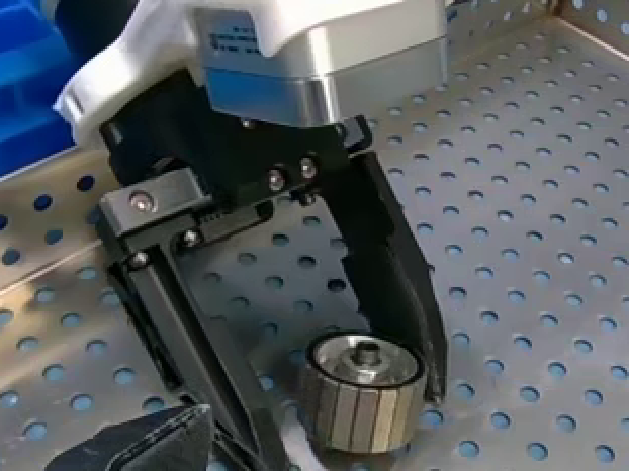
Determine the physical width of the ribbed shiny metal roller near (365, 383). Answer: 0.033 meters
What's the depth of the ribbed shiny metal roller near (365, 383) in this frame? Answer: 0.217 meters
